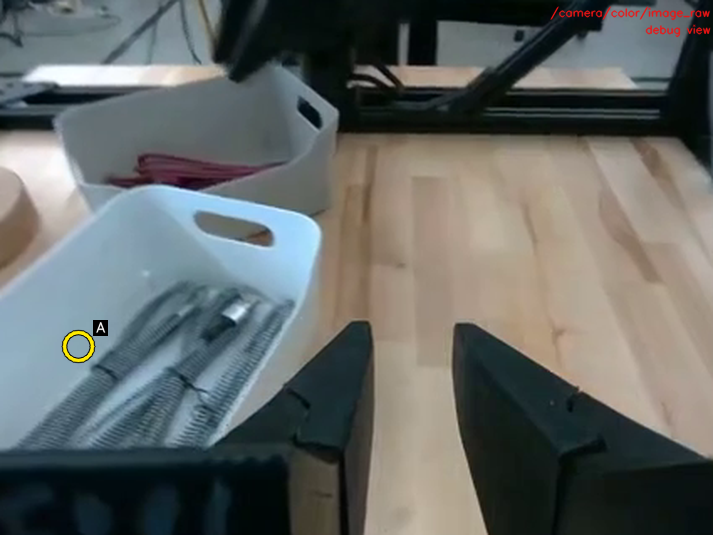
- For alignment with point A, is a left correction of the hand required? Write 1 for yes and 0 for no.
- 1
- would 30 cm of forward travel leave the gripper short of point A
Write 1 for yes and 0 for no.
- 0
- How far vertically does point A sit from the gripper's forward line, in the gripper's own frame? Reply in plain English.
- The tool-frame vertical offset from the gripper line to point A comes out to 10.6 cm down.
